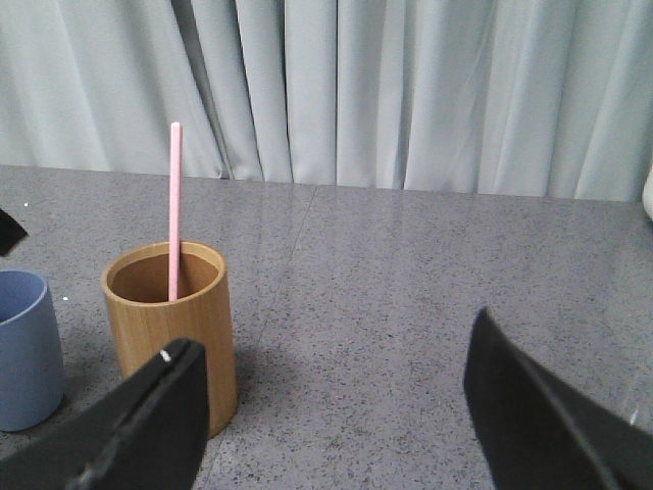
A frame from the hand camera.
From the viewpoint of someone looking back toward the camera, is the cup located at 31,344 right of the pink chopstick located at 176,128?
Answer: yes
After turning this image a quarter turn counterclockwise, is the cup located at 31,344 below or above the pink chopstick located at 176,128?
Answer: below
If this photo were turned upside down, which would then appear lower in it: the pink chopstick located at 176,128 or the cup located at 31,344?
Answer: the pink chopstick
